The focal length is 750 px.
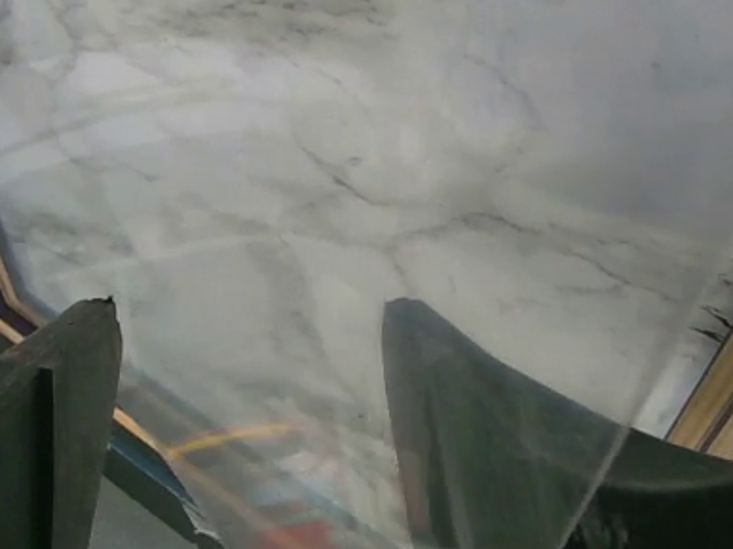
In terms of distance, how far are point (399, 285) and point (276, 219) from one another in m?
0.044

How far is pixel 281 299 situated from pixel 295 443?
0.278ft

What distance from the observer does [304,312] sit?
0.250 meters

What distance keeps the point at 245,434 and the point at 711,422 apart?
20.5cm

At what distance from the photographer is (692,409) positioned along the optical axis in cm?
18.3

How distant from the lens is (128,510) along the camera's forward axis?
524 mm

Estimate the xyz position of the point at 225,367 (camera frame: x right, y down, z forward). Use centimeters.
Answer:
(-5.9, 3.8, 30.7)

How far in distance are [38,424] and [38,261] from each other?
0.292m

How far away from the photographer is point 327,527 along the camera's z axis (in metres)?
0.340

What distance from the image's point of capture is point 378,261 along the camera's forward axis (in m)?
0.213

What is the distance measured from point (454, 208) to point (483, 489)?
4.27 inches

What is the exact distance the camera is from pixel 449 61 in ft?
0.524

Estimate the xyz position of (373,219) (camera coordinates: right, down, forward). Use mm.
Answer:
(2, -15, 204)

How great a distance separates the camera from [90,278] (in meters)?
0.333

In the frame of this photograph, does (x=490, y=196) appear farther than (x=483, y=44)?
Yes

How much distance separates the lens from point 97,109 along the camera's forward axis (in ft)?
0.808

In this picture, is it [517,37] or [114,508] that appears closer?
[517,37]

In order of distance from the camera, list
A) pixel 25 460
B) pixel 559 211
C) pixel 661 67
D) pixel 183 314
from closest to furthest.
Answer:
1. pixel 25 460
2. pixel 661 67
3. pixel 559 211
4. pixel 183 314

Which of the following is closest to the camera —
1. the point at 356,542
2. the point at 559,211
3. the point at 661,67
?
the point at 661,67

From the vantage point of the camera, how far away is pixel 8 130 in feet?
0.959

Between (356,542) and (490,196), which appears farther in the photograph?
(356,542)

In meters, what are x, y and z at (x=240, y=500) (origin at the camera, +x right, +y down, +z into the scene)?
(-0.065, 0.115, 0.384)

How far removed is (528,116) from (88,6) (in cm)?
14.0
